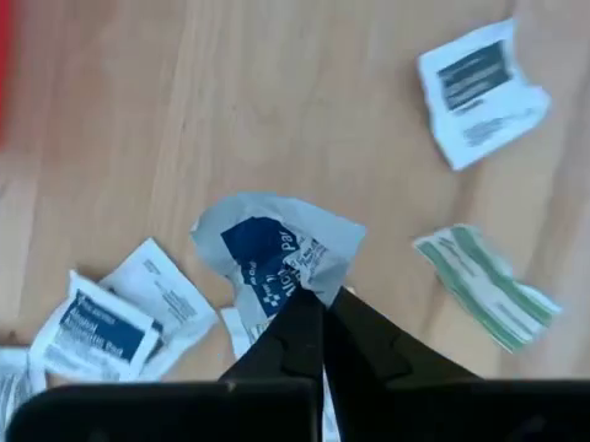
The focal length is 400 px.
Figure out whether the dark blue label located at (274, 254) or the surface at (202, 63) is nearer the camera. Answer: The dark blue label located at (274, 254).
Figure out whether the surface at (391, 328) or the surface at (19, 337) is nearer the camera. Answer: The surface at (391, 328).
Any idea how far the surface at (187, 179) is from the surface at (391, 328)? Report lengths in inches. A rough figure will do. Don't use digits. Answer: Five inches.
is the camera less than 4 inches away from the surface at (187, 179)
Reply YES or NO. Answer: NO.
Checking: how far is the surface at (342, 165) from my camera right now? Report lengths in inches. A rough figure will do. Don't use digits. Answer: Seven inches.
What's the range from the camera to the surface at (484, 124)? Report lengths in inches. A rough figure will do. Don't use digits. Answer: Seven inches.
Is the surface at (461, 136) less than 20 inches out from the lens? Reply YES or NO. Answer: YES.
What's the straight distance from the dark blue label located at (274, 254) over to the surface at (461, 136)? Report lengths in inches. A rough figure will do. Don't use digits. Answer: Five inches.
